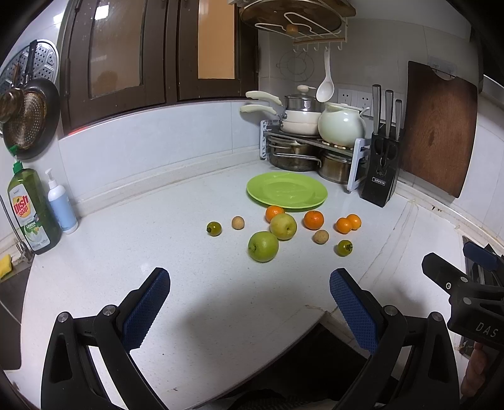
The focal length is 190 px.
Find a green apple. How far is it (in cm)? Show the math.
Position in the image: (262, 246)
Edges: (247, 247), (278, 247)
Apparent size = 278 − 247 = 31 px
Physical size ≈ 5.0 cm
Distance = focal length × physical size / apparent size = 190 × 5.0 / 31 = 30.6 cm
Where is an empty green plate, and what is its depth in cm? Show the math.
Position in the image: (287, 190)
Edges: (247, 182), (326, 198)
Apparent size = √((326 − 247)² + (198 − 182)²) = 81 px
Physical size ≈ 22.0 cm
Distance = focal length × physical size / apparent size = 190 × 22.0 / 81 = 51.6 cm
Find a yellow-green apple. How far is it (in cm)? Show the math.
Position in the image: (283, 226)
Edges: (273, 217), (293, 236)
Apparent size = √((293 − 273)² + (236 − 217)²) = 28 px
Physical size ≈ 5.0 cm
Distance = focal length × physical size / apparent size = 190 × 5.0 / 28 = 33.9 cm
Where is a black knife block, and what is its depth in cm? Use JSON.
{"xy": [379, 180], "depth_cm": 45.2}
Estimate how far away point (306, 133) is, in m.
0.605
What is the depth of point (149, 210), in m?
0.455
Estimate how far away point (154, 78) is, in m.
0.457
